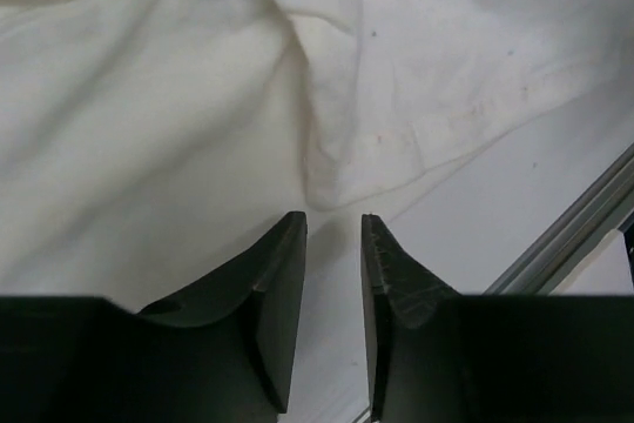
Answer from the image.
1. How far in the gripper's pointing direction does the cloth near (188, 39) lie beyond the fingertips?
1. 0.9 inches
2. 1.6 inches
2
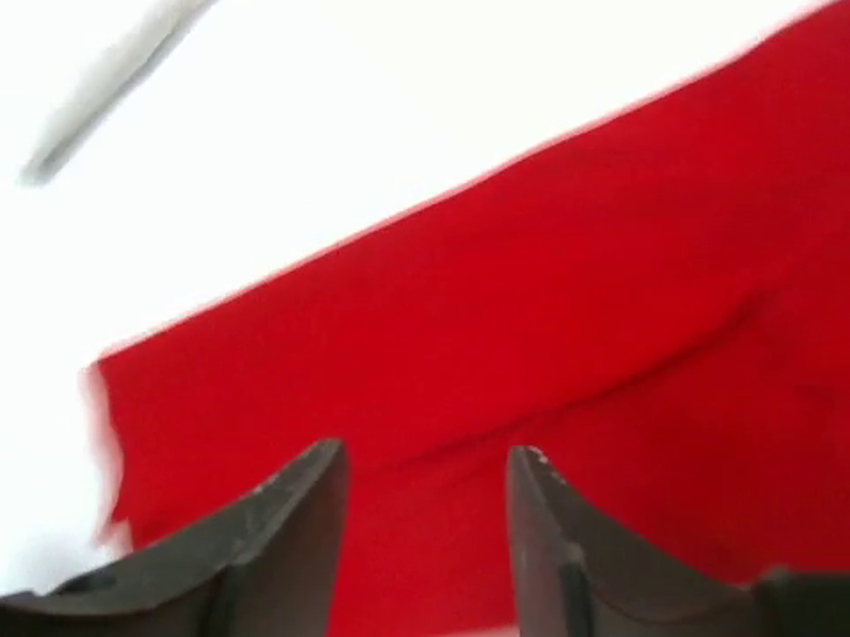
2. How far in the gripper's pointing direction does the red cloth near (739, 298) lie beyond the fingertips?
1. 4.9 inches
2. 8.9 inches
1
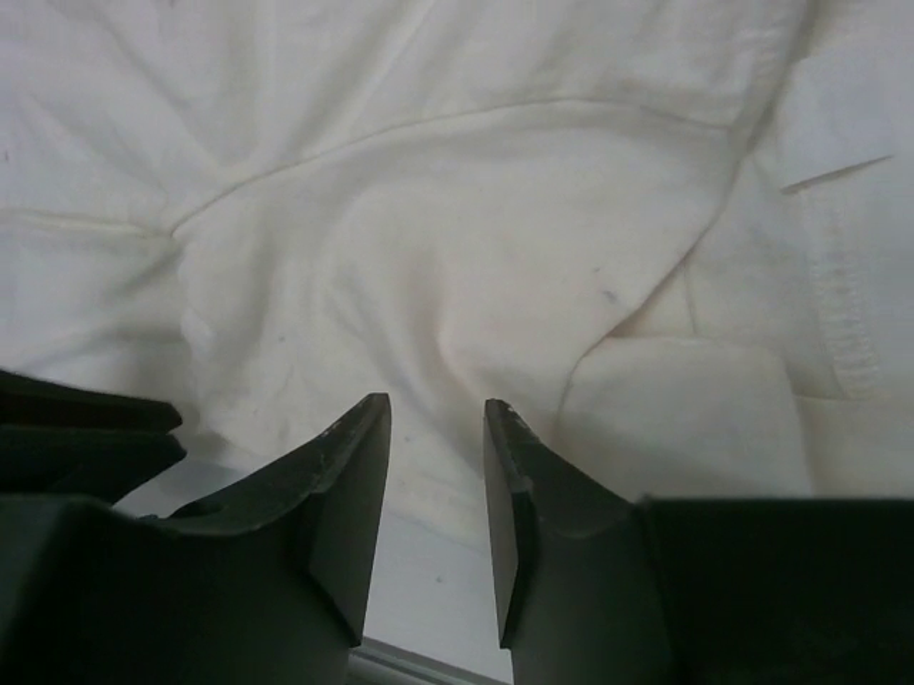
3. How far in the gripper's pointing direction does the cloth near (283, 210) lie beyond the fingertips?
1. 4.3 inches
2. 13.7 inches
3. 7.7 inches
1
